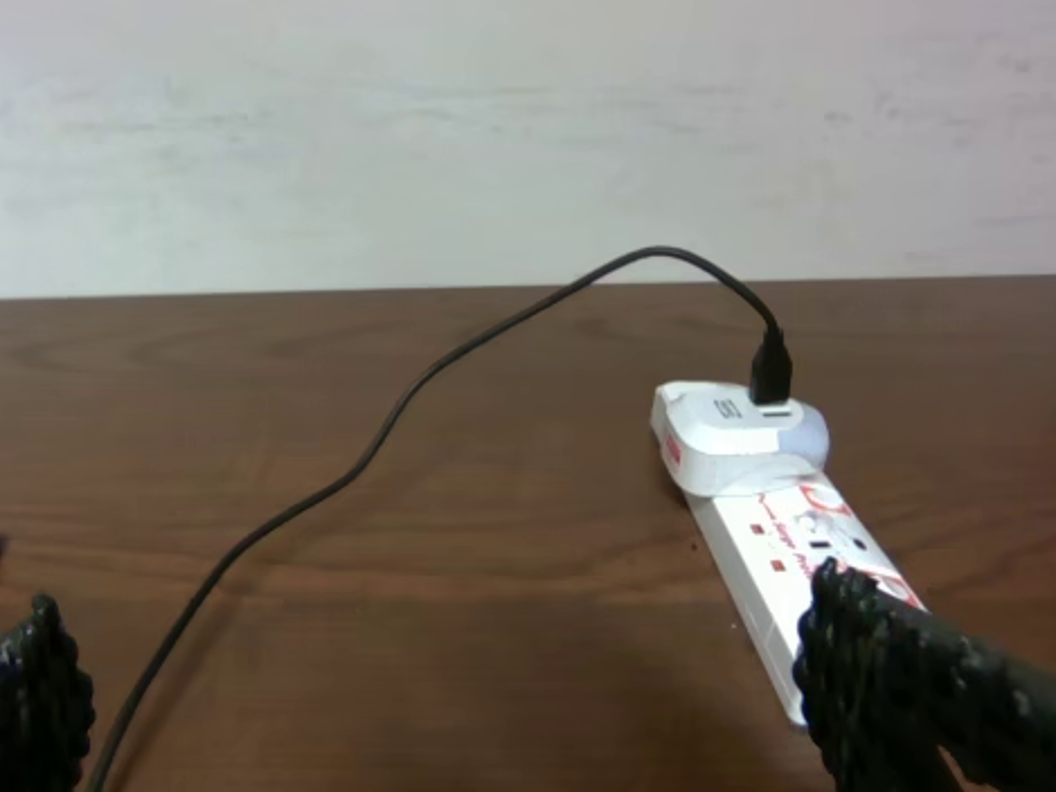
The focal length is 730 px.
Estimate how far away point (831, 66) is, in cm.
52.7
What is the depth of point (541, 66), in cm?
53.4
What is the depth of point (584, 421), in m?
0.443
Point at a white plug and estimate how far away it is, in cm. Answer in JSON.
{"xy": [739, 448], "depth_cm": 32.2}
